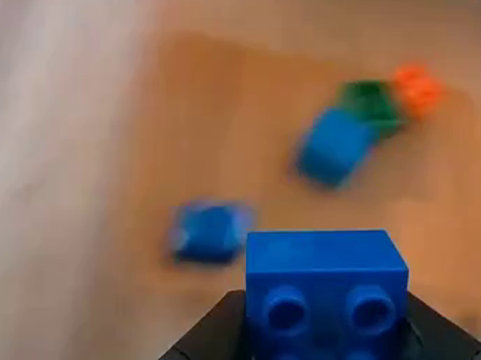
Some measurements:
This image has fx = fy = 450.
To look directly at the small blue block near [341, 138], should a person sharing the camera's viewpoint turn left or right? Right
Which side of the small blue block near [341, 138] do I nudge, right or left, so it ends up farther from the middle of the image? Left
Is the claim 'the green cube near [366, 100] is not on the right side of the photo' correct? No
